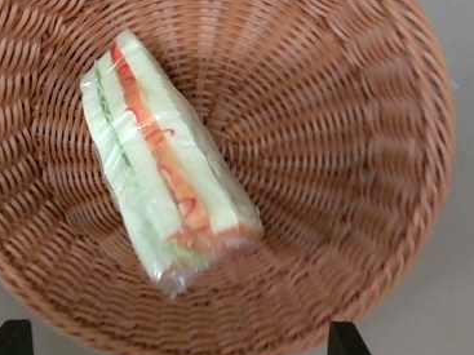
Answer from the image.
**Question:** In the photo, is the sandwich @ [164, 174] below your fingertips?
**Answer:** No.

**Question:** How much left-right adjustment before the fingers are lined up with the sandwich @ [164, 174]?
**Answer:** It's 1.4 centimetres left.

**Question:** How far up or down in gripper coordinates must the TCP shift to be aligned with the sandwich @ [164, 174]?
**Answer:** It's 3.7 centimetres up in the gripper's frame.

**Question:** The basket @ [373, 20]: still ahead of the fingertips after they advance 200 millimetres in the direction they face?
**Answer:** no

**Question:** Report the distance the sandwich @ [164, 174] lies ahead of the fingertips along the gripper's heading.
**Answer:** 7.9 centimetres ahead.

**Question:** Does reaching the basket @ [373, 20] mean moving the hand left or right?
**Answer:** I'm going with right.

